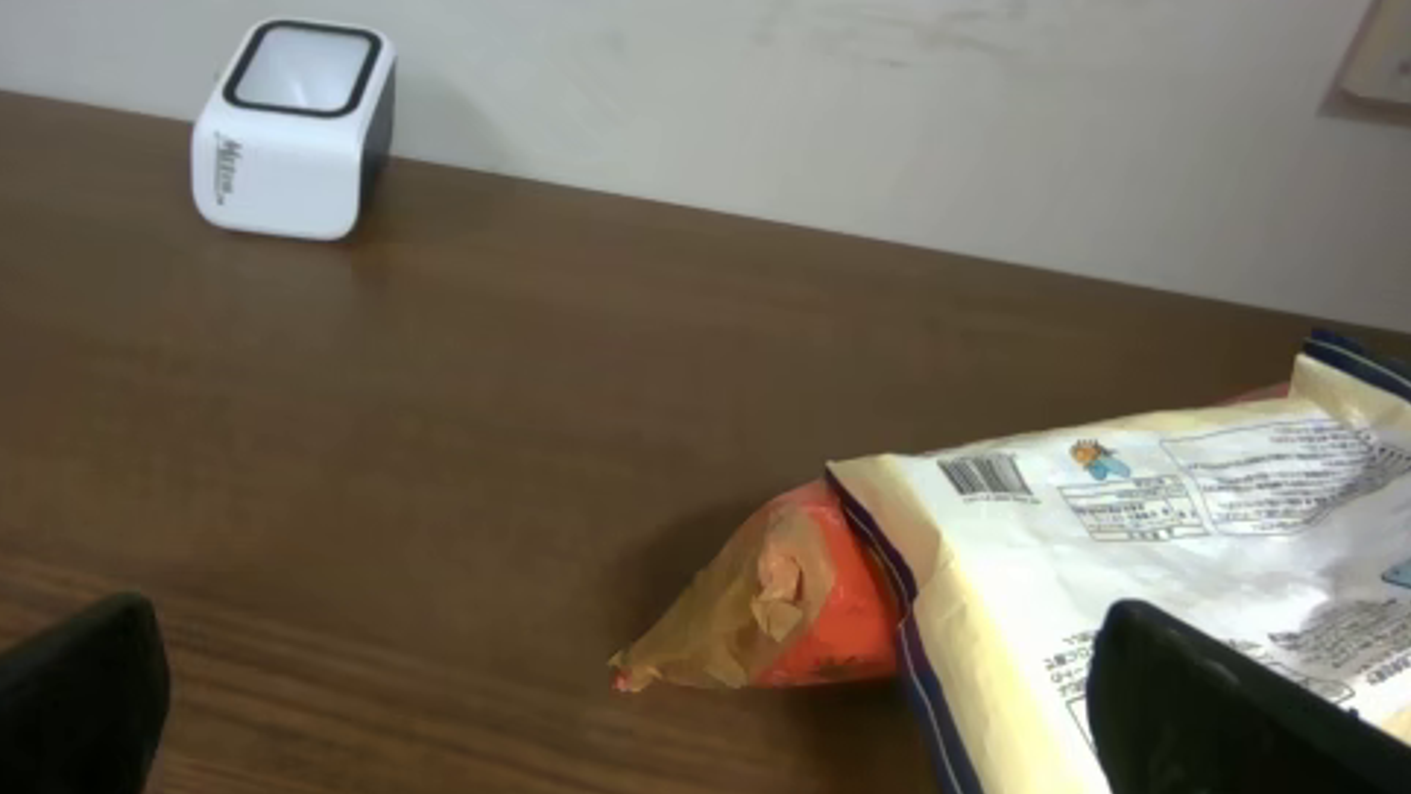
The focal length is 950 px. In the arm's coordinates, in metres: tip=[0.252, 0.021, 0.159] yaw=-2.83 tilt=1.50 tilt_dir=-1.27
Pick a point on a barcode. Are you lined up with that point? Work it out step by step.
Barcode: pixel (979, 473)
Going straight down, the gripper lands: below the image
Gap right in the image ≈ 0.110 m
Gap up in the image ≈ 0.144 m
Image right, in the arm's axes = (cos(yaw), sin(yaw)) = (cos(-2.83), sin(-2.83)) = (-0.952, -0.307)
Image up, in the arm's axes = (-sin(yaw), cos(yaw)) = (0.307, -0.952)
Move = gap right * image right + gap up * image up = 0.110 * (-0.952, -0.307) + 0.144 * (0.307, -0.952) = (-0.061, -0.171) m
Target = tip + move = (0.252, 0.021) + (-0.061, -0.171) = (0.191, -0.150) m
Distance to move = sqrt((-0.061)^2 + (-0.171)^2) = 0.182 m
Lined up (within 0.02 m)? 0.182 >= 0.02, so no
